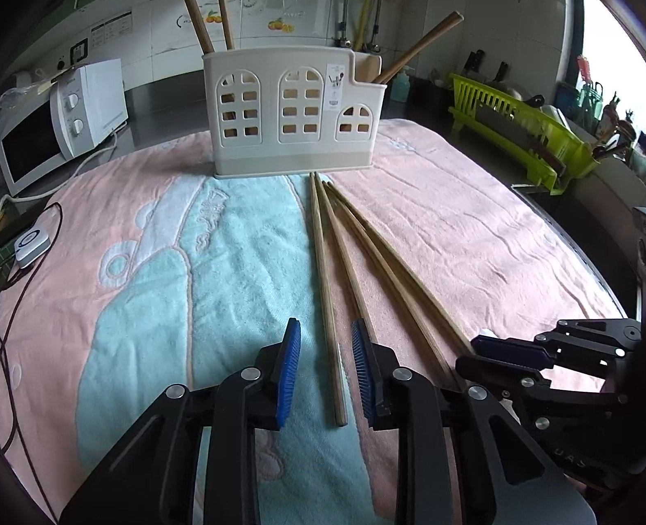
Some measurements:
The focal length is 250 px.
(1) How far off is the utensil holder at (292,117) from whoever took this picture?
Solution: 22.3 cm
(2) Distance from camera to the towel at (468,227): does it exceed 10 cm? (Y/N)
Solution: Y
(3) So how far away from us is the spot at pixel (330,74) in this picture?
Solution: 19.7 cm
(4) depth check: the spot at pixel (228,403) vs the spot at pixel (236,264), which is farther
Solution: The spot at pixel (236,264)
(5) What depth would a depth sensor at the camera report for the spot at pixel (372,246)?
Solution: 19.2 cm
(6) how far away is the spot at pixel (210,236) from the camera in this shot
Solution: 19.3 cm
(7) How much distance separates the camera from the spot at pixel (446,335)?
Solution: 14.7 cm
